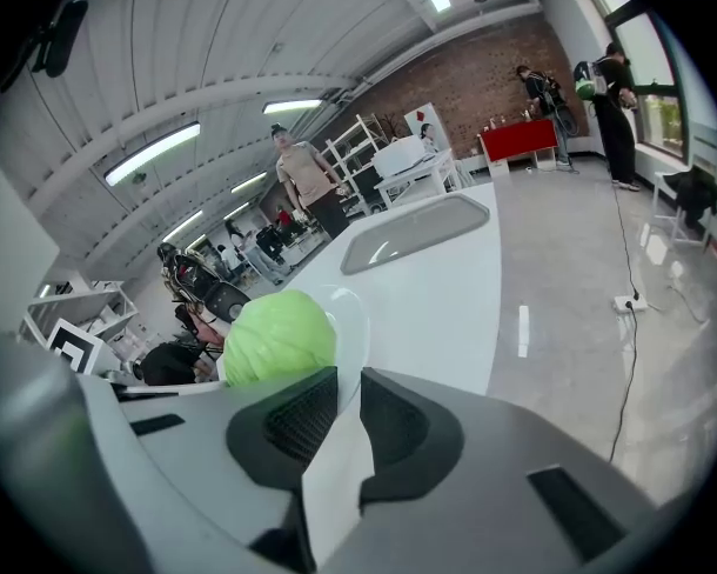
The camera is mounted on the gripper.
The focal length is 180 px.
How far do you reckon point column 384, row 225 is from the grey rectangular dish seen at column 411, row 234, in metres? 0.17
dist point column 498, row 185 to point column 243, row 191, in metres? 6.30
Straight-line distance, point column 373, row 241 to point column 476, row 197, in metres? 0.31
